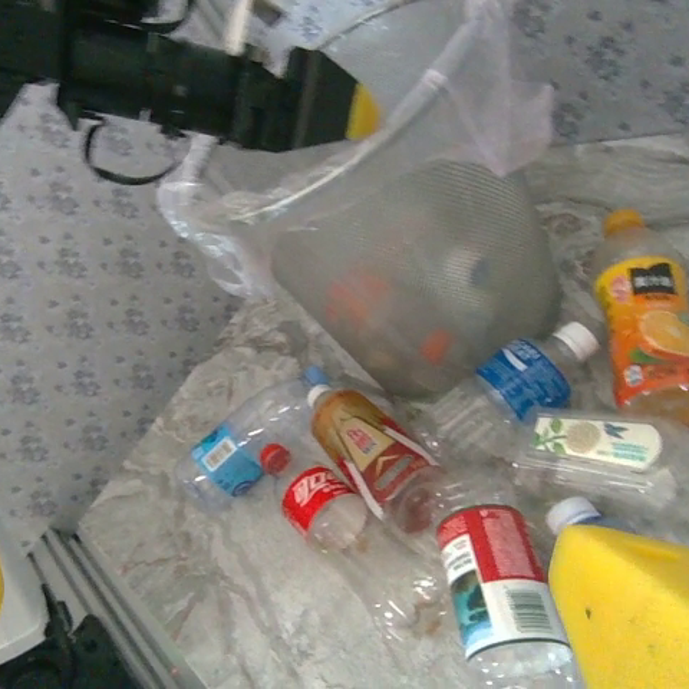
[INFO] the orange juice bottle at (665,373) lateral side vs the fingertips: right
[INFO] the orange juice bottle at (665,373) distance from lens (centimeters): 37.1
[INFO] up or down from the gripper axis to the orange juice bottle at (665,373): down
